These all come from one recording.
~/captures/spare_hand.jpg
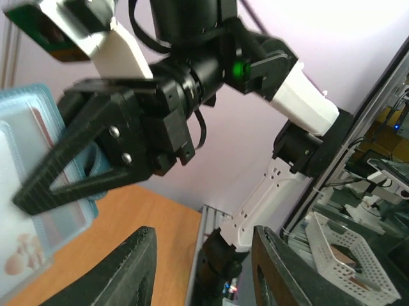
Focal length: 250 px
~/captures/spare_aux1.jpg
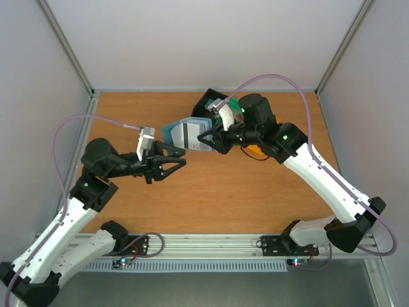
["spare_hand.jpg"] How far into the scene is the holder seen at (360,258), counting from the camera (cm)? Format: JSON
{"estimate_cm": 88.3}

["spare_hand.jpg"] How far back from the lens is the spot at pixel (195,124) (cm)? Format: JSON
{"estimate_cm": 74.8}

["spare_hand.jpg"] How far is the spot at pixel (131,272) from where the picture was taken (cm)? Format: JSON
{"estimate_cm": 7.2}

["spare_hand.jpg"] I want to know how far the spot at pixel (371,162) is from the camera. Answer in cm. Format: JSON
{"estimate_cm": 63.0}

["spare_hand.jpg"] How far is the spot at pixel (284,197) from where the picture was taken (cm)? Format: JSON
{"estimate_cm": 46.2}

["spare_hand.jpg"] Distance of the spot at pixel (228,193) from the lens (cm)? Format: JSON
{"estimate_cm": 83.6}

